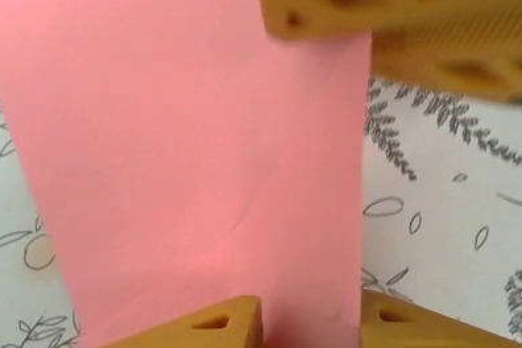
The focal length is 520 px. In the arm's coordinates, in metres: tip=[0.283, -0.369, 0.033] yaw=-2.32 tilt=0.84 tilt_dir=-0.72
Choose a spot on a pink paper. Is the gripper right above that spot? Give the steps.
Pink paper: pixel (189, 144)
Going straight down, the gripper lands at: (304, 318)
Error right in the picture ≈ -0.030 m
Error up in the picture ≈ 0.044 m
Picture right, in the arm's axes = (cos(yaw), sin(yaw)) = (cos(-2.32), sin(-2.32)) = (-0.681, -0.732)
Picture up, in the arm's axes = (-sin(yaw), cos(yaw)) = (0.732, -0.681)
Move = error right × picture right + error up × picture up = -0.030 × (-0.681, -0.732) + 0.044 × (0.732, -0.681) = (0.053, -0.008) m
Target = tip + move = (0.283, -0.369) + (0.053, -0.008) = (0.336, -0.377) m
Length of the move = √(0.053² + (-0.008)²) = 0.054 m
Lined up (within 0.02 m)? 0.054 ≥ 0.02, so no
